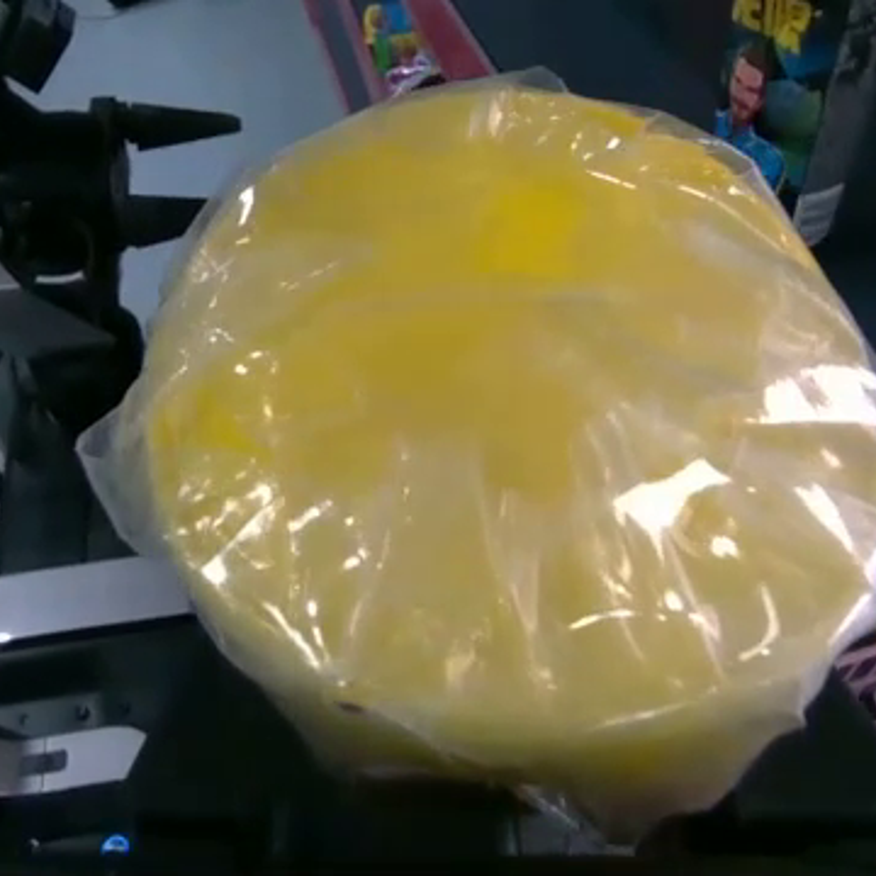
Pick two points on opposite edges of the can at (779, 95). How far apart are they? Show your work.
True size: about 6.5 cm
Opposite edges: (722, 77), (868, 125)
Apparent size = sqrt((868 - 722)^2 + (125 - 77)^2) = 154 px
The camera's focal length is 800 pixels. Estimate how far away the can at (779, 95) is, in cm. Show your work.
Depth = focal length * true size / apparent size = 800 * 6.5 / 154 = 33.8 cm
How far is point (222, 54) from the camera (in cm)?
249.7
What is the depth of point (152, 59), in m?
2.562
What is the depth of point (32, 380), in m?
0.589
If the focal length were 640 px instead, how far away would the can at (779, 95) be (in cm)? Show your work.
Depth = focal length * true size / apparent size = 640 * 6.5 / 154 = 27.0 cm
